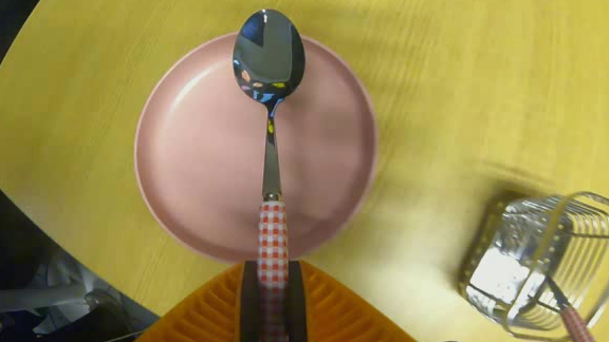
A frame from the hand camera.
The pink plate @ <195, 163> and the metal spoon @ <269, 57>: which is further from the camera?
From the camera's viewpoint, the farther of the pink plate @ <195, 163> and the metal spoon @ <269, 57> is the pink plate.
